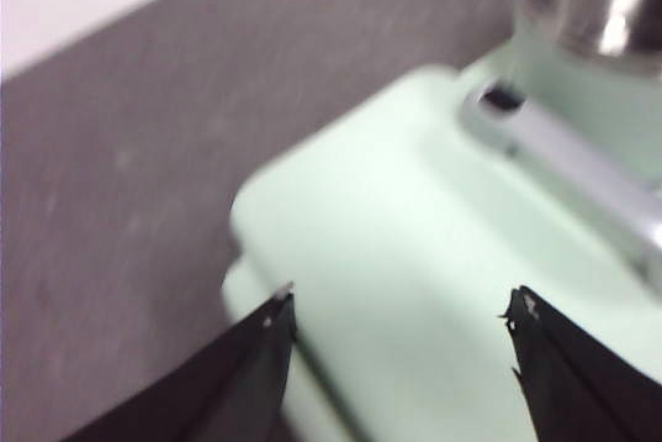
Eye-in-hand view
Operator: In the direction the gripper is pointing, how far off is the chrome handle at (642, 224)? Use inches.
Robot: 4.0
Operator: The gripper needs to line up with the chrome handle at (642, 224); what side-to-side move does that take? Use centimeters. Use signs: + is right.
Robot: 10.2
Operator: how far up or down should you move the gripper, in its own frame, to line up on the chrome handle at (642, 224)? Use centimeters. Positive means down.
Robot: 3.2
